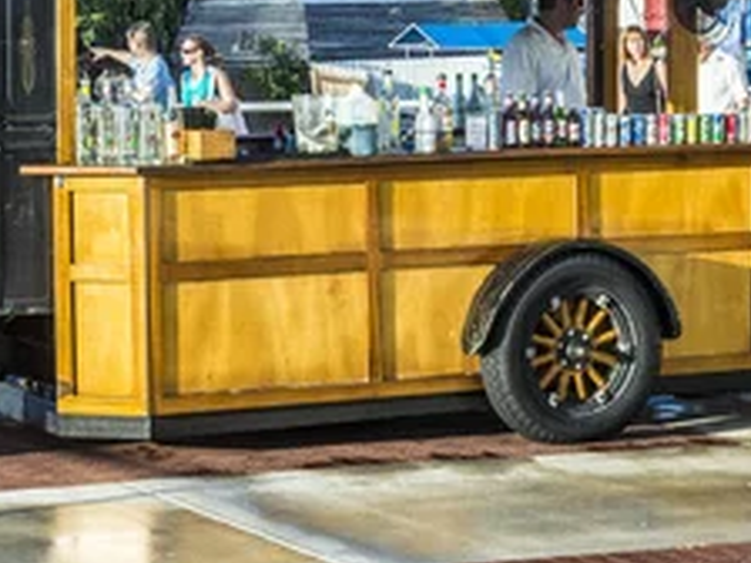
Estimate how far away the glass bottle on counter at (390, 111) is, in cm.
978.1
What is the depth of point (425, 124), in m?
9.80
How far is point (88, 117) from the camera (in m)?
9.45
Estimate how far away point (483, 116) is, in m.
9.87
